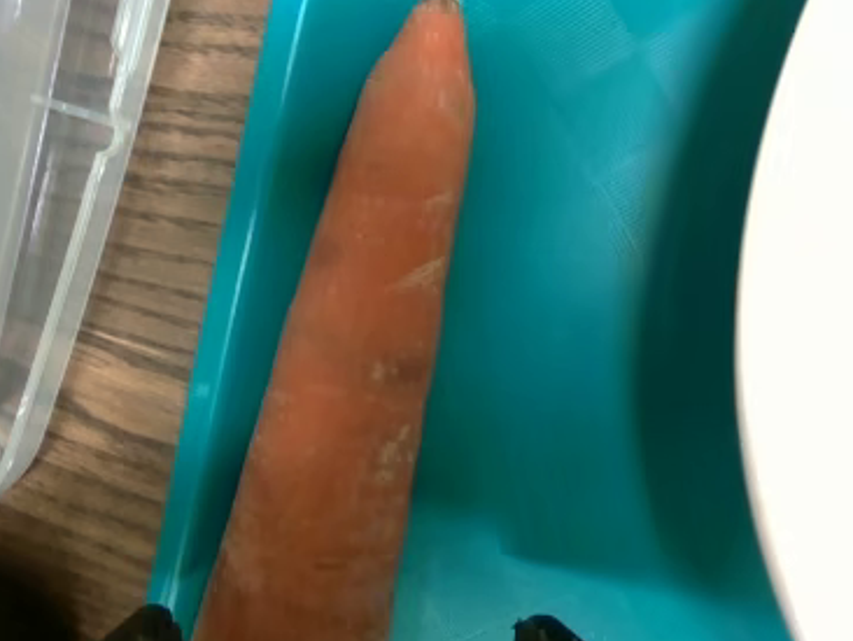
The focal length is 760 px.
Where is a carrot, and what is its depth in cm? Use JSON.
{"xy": [297, 607], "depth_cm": 9.4}
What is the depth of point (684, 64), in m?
0.097
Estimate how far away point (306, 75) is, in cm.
9.6
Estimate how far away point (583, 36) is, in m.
0.099
